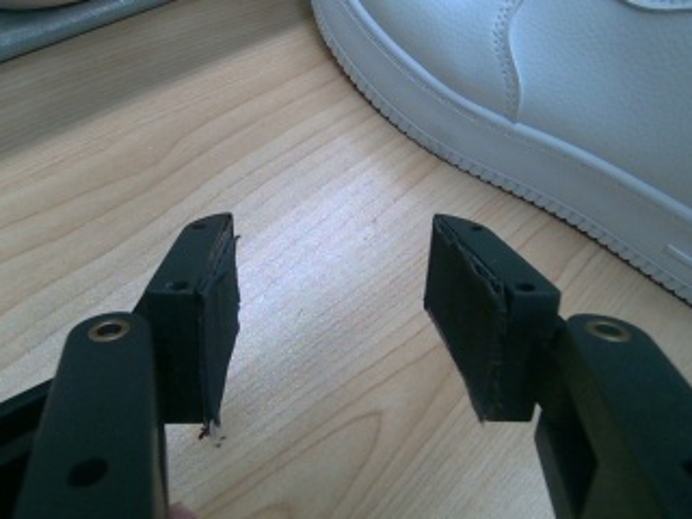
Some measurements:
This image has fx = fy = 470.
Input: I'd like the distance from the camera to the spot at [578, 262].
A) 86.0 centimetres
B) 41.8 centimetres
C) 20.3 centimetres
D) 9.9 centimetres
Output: C
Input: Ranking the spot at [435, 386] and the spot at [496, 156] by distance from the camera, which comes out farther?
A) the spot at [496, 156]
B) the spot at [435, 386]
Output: A
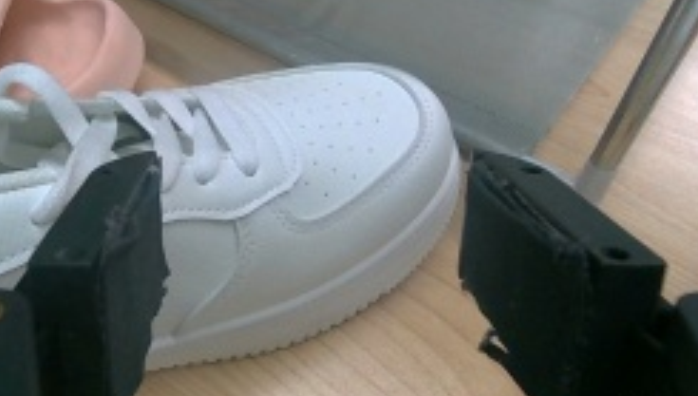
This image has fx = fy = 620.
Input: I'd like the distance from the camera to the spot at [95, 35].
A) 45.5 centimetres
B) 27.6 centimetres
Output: B
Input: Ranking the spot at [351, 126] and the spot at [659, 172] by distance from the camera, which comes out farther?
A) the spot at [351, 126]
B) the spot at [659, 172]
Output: B
